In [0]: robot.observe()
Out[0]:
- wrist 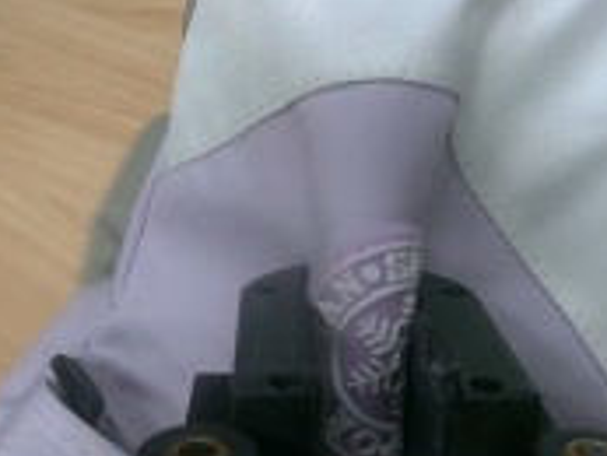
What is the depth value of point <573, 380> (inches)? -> 4.9 inches.
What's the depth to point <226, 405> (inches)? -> 3.3 inches.
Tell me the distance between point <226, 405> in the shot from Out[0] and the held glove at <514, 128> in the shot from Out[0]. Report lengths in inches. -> 2.2 inches.
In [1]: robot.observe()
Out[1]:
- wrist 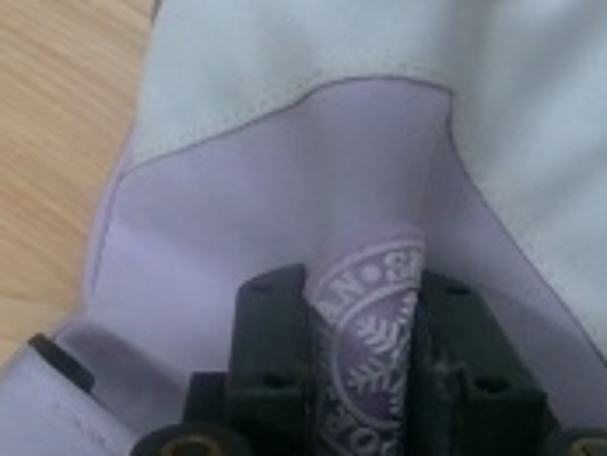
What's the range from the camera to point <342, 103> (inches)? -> 3.8 inches.
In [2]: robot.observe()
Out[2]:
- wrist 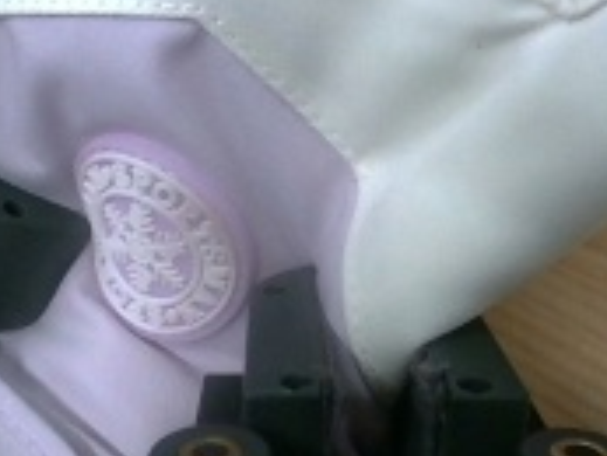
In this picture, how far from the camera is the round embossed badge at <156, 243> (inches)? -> 3.6 inches.
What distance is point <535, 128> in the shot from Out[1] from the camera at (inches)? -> 4.2 inches.
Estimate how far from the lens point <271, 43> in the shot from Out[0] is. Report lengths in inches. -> 4.1 inches.
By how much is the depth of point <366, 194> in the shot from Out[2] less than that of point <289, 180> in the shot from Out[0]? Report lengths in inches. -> 1.0 inches.
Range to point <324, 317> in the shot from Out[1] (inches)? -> 3.7 inches.
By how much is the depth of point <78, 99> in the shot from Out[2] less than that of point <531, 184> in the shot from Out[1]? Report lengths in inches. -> 0.8 inches.
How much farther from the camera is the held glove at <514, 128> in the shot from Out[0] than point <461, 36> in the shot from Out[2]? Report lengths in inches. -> 1.3 inches.
